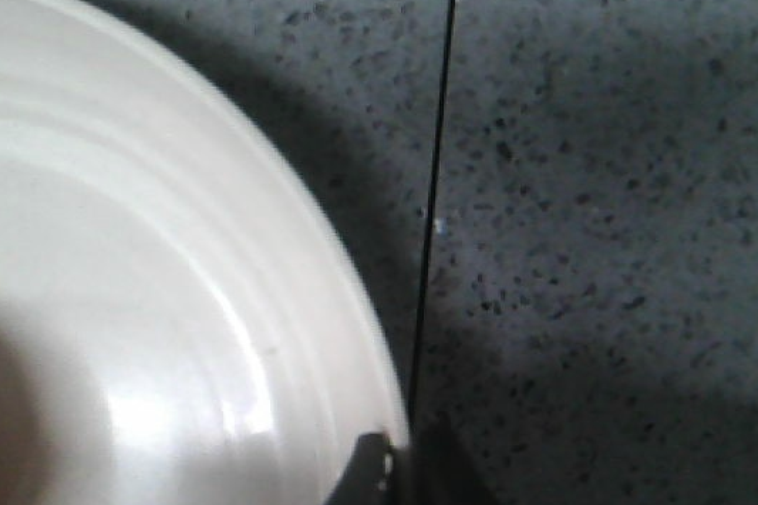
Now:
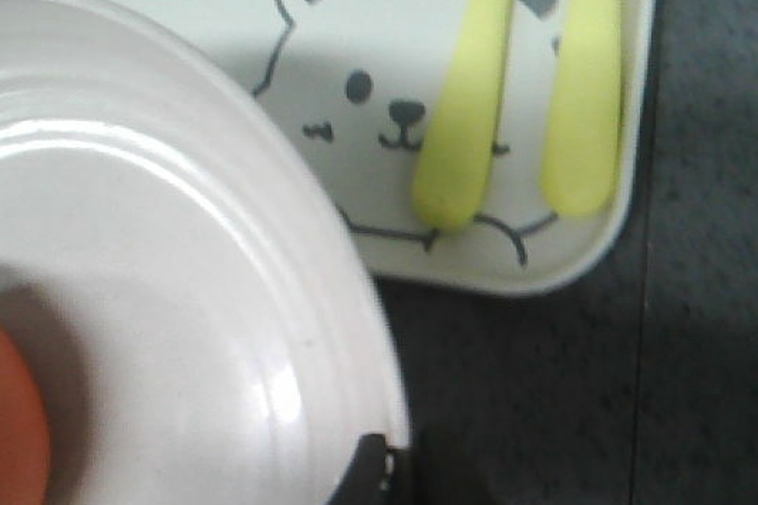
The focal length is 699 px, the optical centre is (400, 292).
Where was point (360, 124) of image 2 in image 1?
out of view
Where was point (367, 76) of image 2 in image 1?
out of view
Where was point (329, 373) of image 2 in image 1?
moved
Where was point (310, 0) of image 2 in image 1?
out of view
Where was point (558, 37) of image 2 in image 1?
out of view
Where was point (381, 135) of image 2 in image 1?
out of view
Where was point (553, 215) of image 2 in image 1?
out of view
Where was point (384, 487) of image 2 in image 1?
on the gripper
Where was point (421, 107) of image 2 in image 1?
out of view
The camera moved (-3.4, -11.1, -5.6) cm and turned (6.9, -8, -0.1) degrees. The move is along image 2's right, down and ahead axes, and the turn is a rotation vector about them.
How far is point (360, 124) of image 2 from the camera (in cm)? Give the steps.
Same point in image 1: out of view, so can't triangulate
Estimated depth ≈ 23.0 cm
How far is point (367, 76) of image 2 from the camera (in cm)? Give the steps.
Same point in image 1: out of view, so can't triangulate
Estimated depth ≈ 23.2 cm
